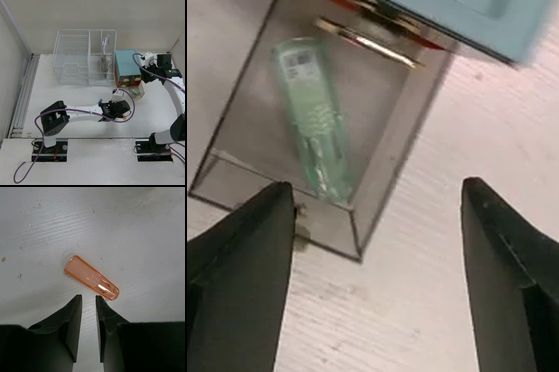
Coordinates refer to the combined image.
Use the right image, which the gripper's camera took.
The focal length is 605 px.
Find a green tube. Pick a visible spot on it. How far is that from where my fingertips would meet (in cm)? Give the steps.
Where the fingertips would meet: pixel (378, 193), depth ≈ 14.9 cm
Green tube: pixel (312, 119), depth ≈ 31.3 cm
Forward = object depth − fingertip depth = 31.3 − 14.9 = 16.4 cm
Right of the fingertips ≈ -3.9 cm
Down from the fingertips ≈ -1.7 cm
Distance = √(forward² + right² + down²) = √(16.4² + (-3.9)² + (-1.7)²) = 16.9 cm
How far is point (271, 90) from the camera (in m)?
0.314
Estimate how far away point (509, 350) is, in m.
0.088
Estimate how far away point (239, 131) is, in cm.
31.4
